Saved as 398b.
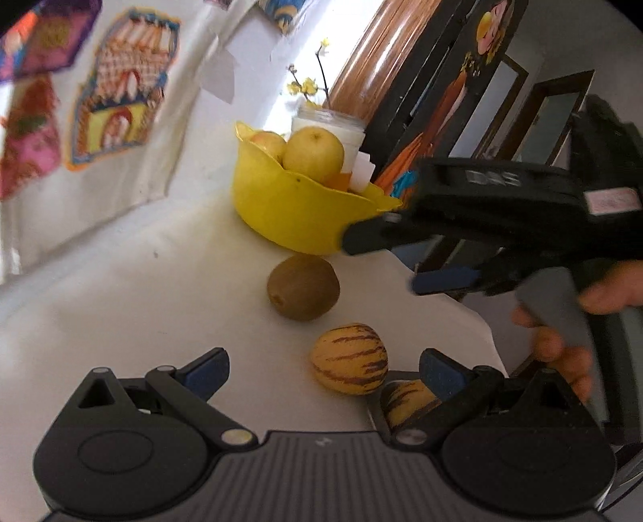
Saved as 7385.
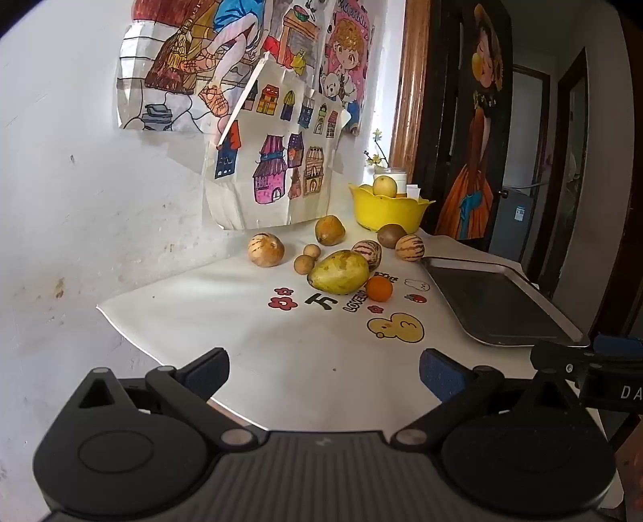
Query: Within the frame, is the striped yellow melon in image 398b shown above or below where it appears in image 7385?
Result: below
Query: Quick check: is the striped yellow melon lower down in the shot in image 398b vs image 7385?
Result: yes
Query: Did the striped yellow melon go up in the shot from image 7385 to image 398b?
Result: no
